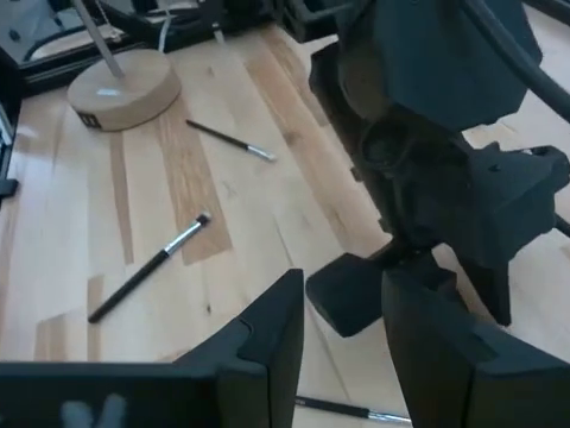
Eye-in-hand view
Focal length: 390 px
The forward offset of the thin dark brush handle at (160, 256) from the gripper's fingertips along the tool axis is 21.6 cm.
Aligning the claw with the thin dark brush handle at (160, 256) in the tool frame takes 14.2 cm to the left and 10.1 cm down.
